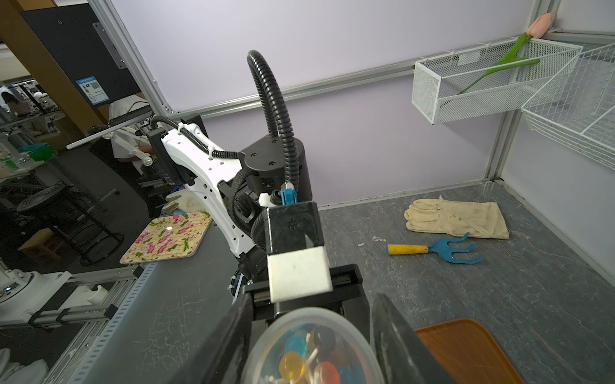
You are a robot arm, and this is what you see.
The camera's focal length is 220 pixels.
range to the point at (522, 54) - 52.7 centimeters
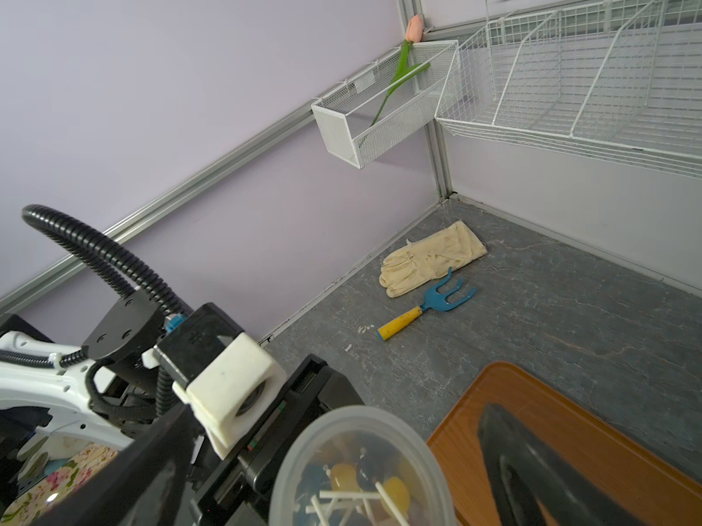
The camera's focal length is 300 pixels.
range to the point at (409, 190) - 83.9 centimeters
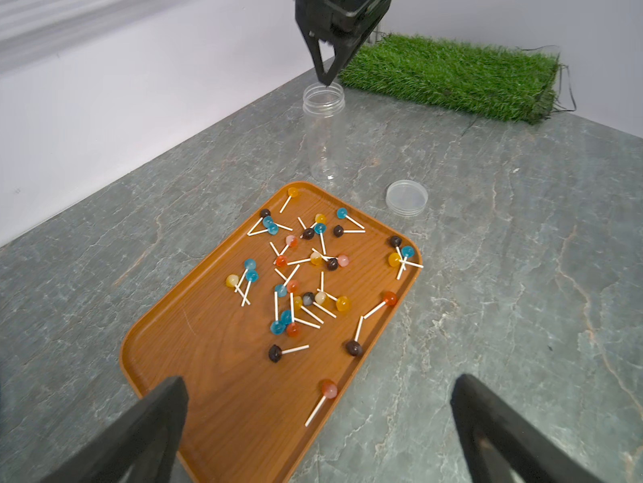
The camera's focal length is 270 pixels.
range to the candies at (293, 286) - 31.4 centimeters
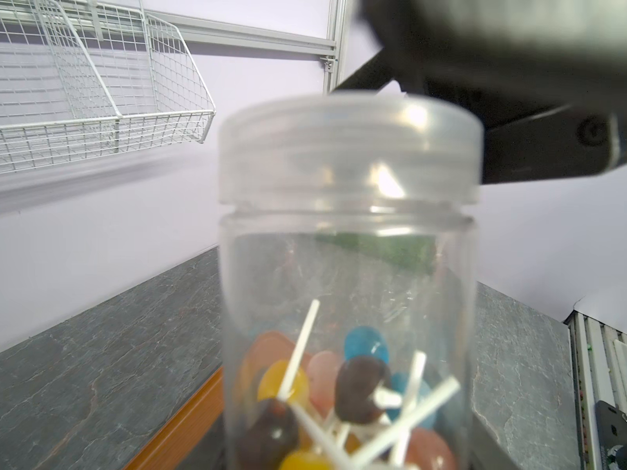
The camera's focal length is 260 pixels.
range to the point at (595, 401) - 39.5 centimeters
